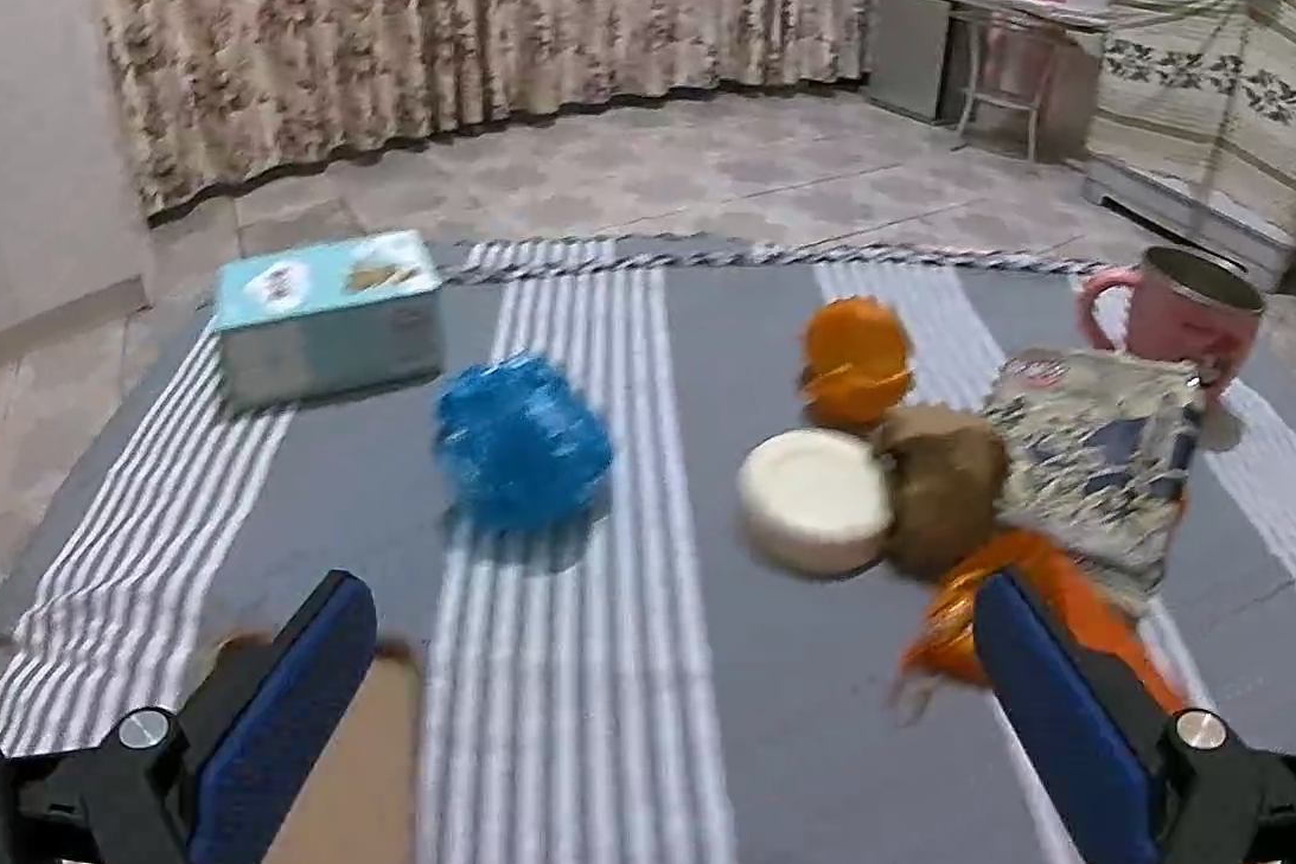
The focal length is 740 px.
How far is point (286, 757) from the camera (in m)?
0.07
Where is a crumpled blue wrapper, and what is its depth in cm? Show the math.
Pixel: (523, 446)
Edge pixels: (446, 476), (592, 409)
Apparent size = √((592 - 446)² + (476 - 409)²) = 161 px
Actual size ≈ 5.7 cm
Distance = focal length · actual size / apparent size = 740 · 5.7 / 161 = 26.2 cm
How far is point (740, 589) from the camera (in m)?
0.24
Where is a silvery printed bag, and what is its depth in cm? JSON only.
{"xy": [1098, 467], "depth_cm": 23.7}
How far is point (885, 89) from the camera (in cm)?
274.8
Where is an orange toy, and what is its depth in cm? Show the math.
Pixel: (855, 360)
Edge pixels: (804, 365), (911, 365)
Apparent size = 911 - 804 = 107 px
Actual size ≈ 4.8 cm
Distance = focal length · actual size / apparent size = 740 · 4.8 / 107 = 33.2 cm
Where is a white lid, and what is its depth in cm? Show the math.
Pixel: (814, 503)
Edge pixels: (739, 514), (889, 495)
Apparent size = √((889 - 739)² + (514 - 495)²) = 151 px
Actual size ≈ 5.5 cm
Distance = focal length · actual size / apparent size = 740 · 5.5 / 151 = 27.0 cm
